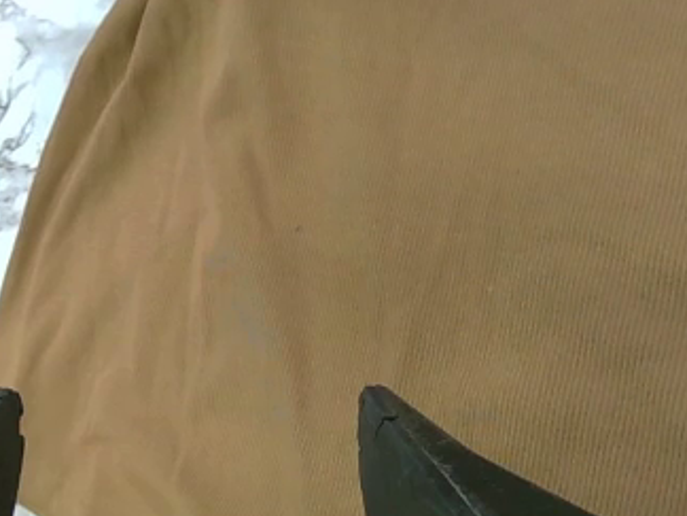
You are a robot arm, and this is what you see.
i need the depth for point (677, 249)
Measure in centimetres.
22.2 centimetres
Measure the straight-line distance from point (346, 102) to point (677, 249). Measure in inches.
4.6 inches
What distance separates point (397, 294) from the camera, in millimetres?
264 millimetres
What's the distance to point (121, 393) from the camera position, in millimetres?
323 millimetres
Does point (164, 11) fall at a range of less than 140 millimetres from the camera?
nope
